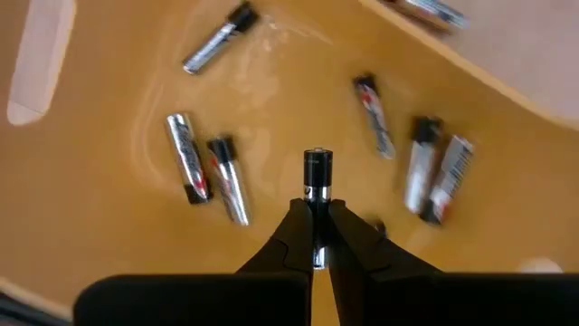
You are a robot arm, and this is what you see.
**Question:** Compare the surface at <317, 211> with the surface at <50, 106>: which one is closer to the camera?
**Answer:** the surface at <317, 211>

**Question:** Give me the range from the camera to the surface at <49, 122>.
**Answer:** ~15.7 cm

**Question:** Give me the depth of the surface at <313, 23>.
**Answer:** ~14.3 cm

